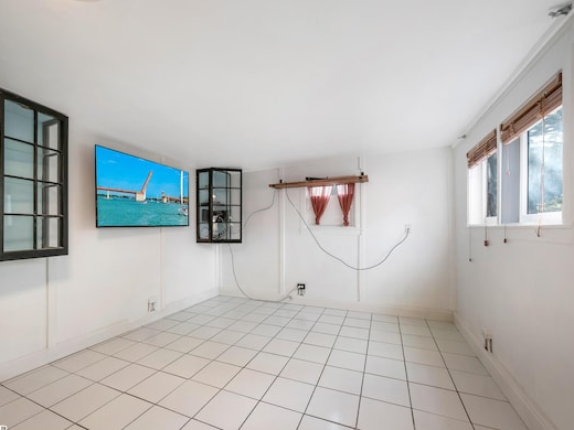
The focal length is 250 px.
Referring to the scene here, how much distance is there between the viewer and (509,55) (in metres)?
1.71

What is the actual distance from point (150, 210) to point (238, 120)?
174cm

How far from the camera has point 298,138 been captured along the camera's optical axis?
10.1 feet

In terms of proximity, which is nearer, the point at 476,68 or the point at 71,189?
the point at 476,68

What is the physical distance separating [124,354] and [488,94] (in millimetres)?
4090

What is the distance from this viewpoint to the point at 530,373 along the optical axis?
1.76m

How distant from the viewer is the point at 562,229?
4.89ft

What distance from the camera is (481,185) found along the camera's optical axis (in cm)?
287

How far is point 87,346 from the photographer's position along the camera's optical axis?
2563 millimetres

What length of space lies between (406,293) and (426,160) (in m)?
1.90

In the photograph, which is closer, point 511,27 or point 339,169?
point 511,27

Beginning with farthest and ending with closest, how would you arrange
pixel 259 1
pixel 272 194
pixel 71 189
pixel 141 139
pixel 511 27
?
pixel 272 194 → pixel 141 139 → pixel 71 189 → pixel 511 27 → pixel 259 1

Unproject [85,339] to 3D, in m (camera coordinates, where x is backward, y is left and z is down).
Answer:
(-2.55, 2.14, 1.31)

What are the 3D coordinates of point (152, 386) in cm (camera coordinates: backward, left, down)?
(-199, 110, 140)

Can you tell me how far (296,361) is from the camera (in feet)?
8.05

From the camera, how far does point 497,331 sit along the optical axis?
7.32 ft

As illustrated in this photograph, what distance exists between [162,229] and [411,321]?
12.2 feet

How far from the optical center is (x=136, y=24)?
1302mm

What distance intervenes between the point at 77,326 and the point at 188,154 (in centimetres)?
243

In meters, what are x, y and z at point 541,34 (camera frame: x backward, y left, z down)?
(-1.54, -1.42, -1.02)

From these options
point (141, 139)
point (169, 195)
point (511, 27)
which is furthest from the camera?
point (169, 195)

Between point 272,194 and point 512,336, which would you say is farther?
point 272,194

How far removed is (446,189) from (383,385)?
2660mm
